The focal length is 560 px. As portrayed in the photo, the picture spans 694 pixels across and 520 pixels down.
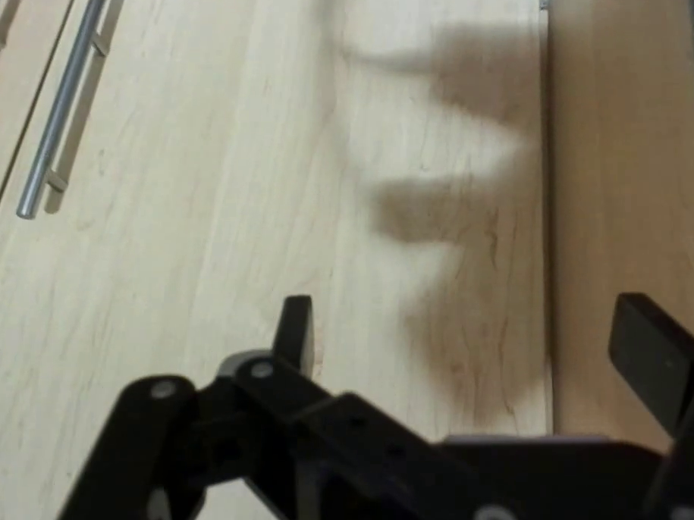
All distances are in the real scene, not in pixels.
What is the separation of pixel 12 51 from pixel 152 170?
0.604 feet

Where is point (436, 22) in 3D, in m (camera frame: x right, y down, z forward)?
(0.074, -0.198, 0.462)

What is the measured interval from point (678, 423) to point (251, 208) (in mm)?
326

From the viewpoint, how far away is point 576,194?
380mm

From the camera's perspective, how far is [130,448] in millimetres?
91

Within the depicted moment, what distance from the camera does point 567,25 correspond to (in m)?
0.421

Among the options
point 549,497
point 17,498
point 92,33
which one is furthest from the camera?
point 92,33

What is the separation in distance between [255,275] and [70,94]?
0.653 ft

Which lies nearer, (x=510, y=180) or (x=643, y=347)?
(x=643, y=347)

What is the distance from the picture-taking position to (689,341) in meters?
0.127

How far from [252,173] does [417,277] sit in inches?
5.75

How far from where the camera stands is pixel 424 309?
37.2cm

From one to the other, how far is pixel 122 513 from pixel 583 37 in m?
0.417

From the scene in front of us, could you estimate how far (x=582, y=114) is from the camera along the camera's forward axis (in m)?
0.380

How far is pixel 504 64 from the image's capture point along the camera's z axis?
442 millimetres

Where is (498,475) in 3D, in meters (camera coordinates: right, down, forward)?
(0.024, 0.034, 0.087)

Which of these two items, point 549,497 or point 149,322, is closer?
point 549,497

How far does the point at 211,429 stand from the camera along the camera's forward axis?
0.110 m

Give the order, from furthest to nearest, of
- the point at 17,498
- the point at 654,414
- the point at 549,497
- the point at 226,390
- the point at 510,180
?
the point at 510,180
the point at 17,498
the point at 654,414
the point at 226,390
the point at 549,497

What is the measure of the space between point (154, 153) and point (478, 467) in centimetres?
39.7

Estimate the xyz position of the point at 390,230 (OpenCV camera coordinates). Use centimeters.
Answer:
(3.1, -2.1, 39.5)

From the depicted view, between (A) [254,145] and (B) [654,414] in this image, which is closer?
(B) [654,414]

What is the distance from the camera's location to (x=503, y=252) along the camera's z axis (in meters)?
0.384
